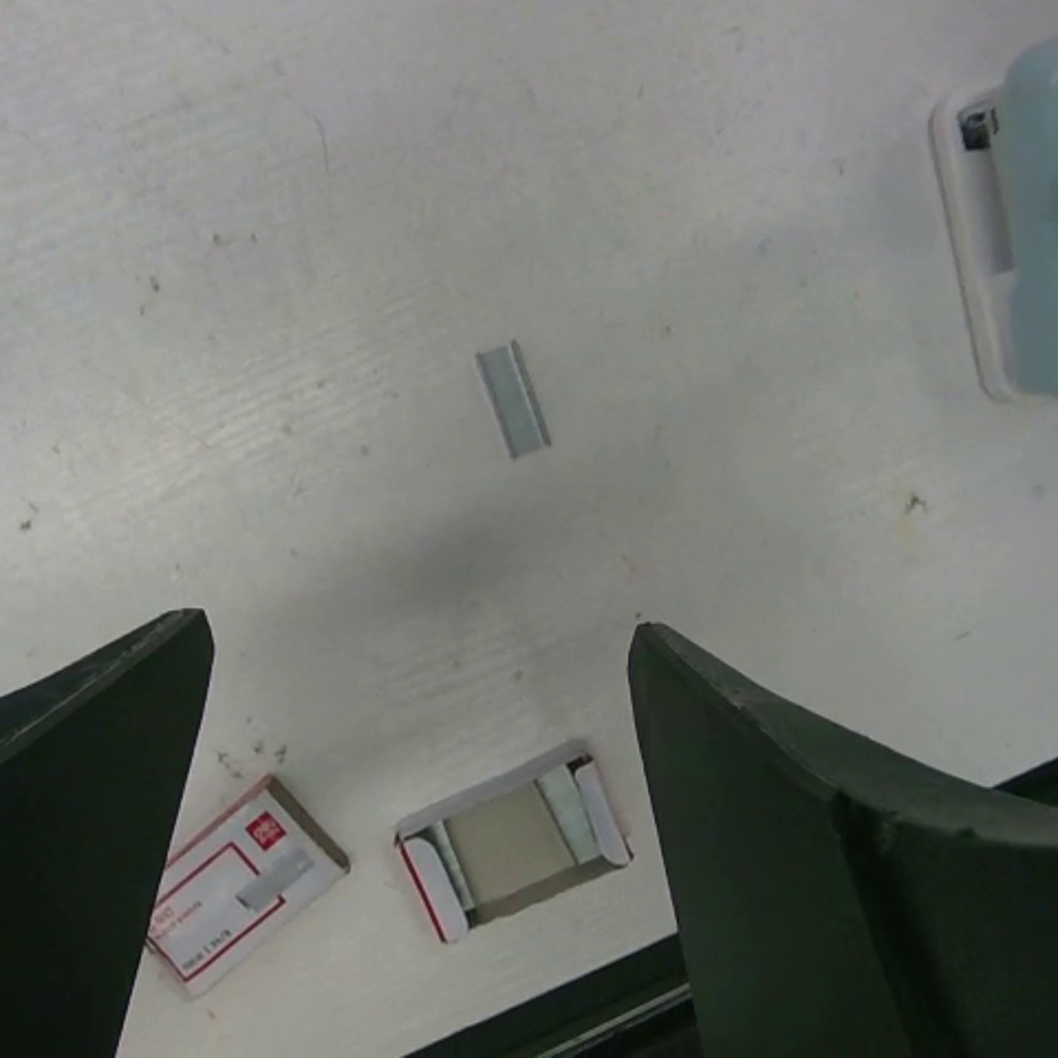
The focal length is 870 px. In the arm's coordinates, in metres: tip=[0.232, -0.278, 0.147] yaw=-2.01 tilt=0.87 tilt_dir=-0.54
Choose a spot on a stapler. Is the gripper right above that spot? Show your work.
Stapler: pixel (1034, 153)
Going straight down, the gripper lands at: (388, 581)
Error right in the image ≈ 0.184 m
Error up in the image ≈ 0.127 m
Image right, in the arm's axes = (cos(yaw), sin(yaw)) = (cos(-2.01), sin(-2.01)) = (-0.425, -0.905)
Image up, in the arm's axes = (-sin(yaw), cos(yaw)) = (0.905, -0.425)
Move = error right · image right + error up · image up = 0.184 · (-0.425, -0.905) + 0.127 · (0.905, -0.425) = (0.037, -0.220) m
Goal = tip + move = (0.232, -0.278) + (0.037, -0.220) = (0.269, -0.498) m
Length of the move = √(0.037² + (-0.220)²) = 0.223 m
Lined up (within 0.02 m)? 0.223 ≥ 0.02, so no
